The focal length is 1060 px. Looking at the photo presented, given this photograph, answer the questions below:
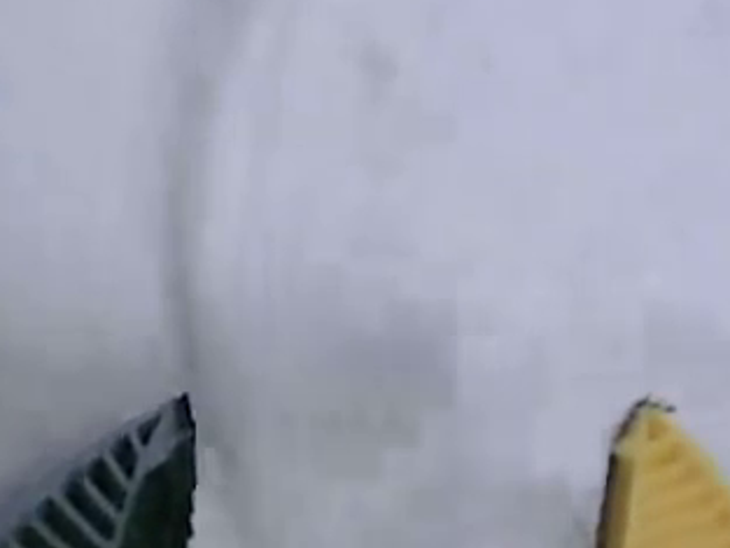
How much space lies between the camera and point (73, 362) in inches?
5.49

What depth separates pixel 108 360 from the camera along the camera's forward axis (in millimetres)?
141

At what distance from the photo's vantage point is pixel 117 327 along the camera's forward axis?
0.141m

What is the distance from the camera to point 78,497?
111mm

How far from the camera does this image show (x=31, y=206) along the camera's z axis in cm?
13.5

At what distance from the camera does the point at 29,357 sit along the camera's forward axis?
138 mm

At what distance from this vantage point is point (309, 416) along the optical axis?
14.5cm

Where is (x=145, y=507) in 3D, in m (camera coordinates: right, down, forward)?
(-0.024, 0.025, 0.114)

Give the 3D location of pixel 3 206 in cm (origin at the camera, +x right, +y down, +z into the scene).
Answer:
(-4.7, -0.9, 13.4)

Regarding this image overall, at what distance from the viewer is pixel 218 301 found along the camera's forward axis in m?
0.142

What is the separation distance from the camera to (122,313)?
0.141 metres
